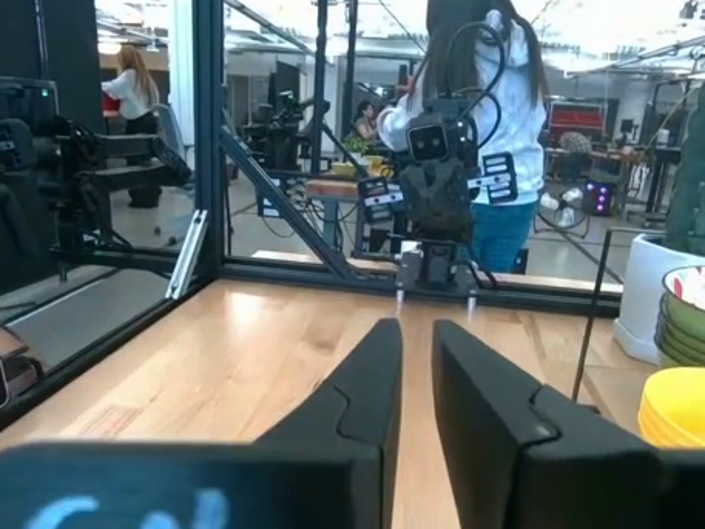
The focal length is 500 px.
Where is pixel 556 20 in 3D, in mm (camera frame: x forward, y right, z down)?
(3773, 1561, -1869)

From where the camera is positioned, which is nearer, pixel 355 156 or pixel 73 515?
pixel 73 515

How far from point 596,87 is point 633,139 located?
0.525 meters

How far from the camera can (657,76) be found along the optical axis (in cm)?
386.2

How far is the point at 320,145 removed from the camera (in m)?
2.278

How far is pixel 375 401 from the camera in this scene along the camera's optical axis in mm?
68

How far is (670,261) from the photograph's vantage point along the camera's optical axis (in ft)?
1.775

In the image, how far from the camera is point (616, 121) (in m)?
3.971

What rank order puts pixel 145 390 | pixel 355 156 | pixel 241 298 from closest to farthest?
pixel 145 390 → pixel 241 298 → pixel 355 156

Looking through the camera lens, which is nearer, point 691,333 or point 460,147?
point 691,333

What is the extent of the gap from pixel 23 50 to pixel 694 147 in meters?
2.933

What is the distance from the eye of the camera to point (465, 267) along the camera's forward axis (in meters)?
0.754

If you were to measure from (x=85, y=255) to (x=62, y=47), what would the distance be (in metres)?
2.435

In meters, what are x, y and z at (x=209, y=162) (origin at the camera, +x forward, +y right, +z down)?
(0.771, -0.220, -0.156)

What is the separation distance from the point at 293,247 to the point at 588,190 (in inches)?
150.47

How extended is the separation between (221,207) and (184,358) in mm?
331

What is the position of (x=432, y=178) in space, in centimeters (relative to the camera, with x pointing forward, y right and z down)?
(56.6, 9.1, -9.8)

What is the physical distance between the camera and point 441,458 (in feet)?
1.247

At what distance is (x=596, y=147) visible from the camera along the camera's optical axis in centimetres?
400.2

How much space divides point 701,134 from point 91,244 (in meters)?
0.918

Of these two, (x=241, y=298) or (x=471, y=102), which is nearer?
(x=471, y=102)

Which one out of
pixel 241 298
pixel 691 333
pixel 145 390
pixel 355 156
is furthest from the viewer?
pixel 355 156

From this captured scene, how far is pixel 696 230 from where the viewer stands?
1.816 ft
